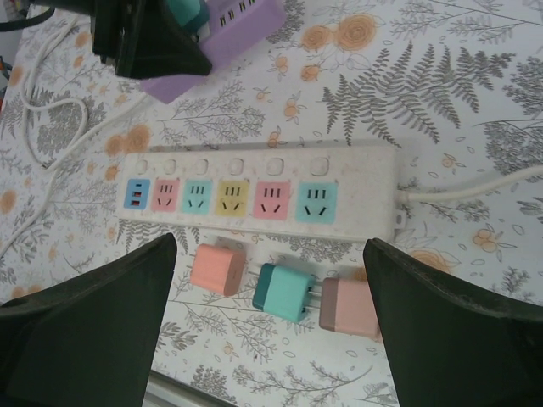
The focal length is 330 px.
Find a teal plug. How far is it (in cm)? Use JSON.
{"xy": [282, 292], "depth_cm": 28.2}
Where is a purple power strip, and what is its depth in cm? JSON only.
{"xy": [257, 19], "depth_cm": 28.1}
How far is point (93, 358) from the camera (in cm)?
8.2
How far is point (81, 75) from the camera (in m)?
0.514
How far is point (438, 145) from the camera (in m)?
0.277
